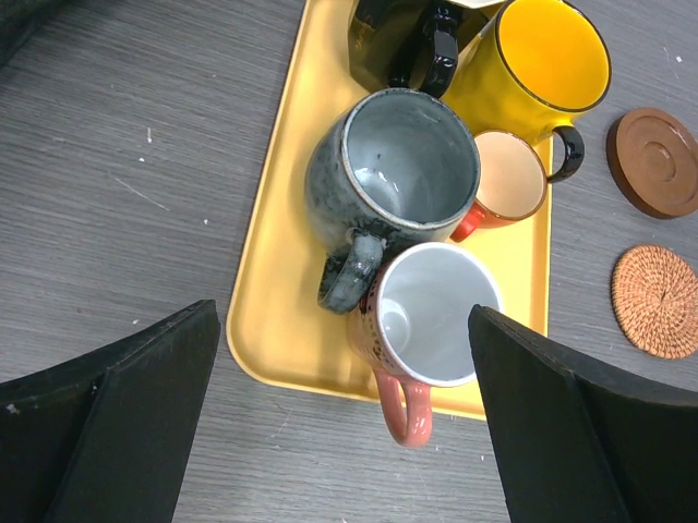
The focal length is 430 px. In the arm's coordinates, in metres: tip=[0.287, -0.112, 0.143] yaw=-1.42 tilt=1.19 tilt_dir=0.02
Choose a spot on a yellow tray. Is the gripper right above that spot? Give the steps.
Yellow tray: at (289, 343)
Where the gripper would land: (280, 344)
Offset right in the image ≈ 0.005 m
Offset up in the image ≈ 0.000 m
Image right, in the arm's axes = (cos(yaw), sin(yaw)) = (cos(-1.42), sin(-1.42)) = (0.150, -0.989)
Image up, in the arm's axes = (-sin(yaw), cos(yaw)) = (0.989, 0.150)
Move = offset right × image right + offset up × image up = 0.005 × (0.150, -0.989) + 0.000 × (0.989, 0.150) = (0.001, -0.005) m
Goal = tip + move = (0.287, -0.112) + (0.001, -0.005) = (0.288, -0.117) m
Distance to move = √(0.001² + (-0.005)²) = 0.005 m
Lined up (within 0.02 m)? 0.005 < 0.02, so yes
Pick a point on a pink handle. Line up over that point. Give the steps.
Pink handle: at (410, 429)
Where the gripper would land: (280, 344)
Offset right in the image ≈ 0.053 m
Offset up in the image ≈ -0.045 m
Image right, in the arm's axes = (cos(yaw), sin(yaw)) = (cos(-1.42), sin(-1.42)) = (0.150, -0.989)
Image up, in the arm's axes = (-sin(yaw), cos(yaw)) = (0.989, 0.150)
Move = offset right × image right + offset up × image up = 0.053 × (0.150, -0.989) + (-0.045) × (0.989, 0.150) = (-0.037, -0.059) m
Goal = tip + move = (0.287, -0.112) + (-0.037, -0.059) = (0.250, -0.171) m
Distance to move = √((-0.037)² + (-0.059)²) = 0.070 m
Already lined up (within 0.02 m)? 0.070 ≥ 0.02, so no
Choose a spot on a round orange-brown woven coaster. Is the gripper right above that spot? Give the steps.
Round orange-brown woven coaster: at (656, 283)
Where the gripper would land: (280, 344)
Offset right in the image ≈ 0.314 m
Offset up in the image ≈ 0.062 m
Image right, in the arm's axes = (cos(yaw), sin(yaw)) = (cos(-1.42), sin(-1.42)) = (0.150, -0.989)
Image up, in the arm's axes = (-sin(yaw), cos(yaw)) = (0.989, 0.150)
Move = offset right × image right + offset up × image up = 0.314 × (0.150, -0.989) + 0.062 × (0.989, 0.150) = (0.108, -0.301) m
Goal = tip + move = (0.287, -0.112) + (0.108, -0.301) = (0.395, -0.413) m
Distance to move = √(0.108² + (-0.301)²) = 0.320 m
Lined up (within 0.02 m)? 0.320 ≥ 0.02, so no
